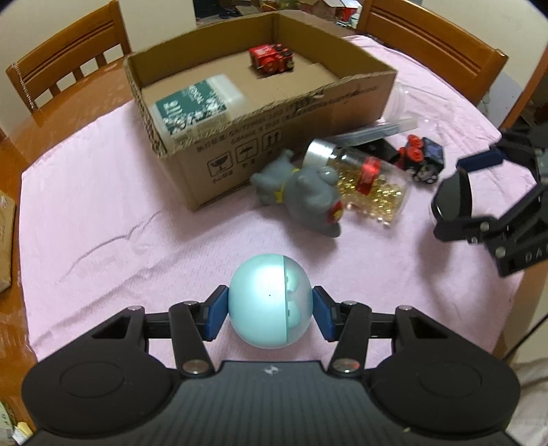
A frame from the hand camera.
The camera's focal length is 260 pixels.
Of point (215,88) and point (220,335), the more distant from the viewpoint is point (215,88).
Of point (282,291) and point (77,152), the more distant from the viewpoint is point (77,152).
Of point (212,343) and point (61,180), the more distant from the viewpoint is point (61,180).
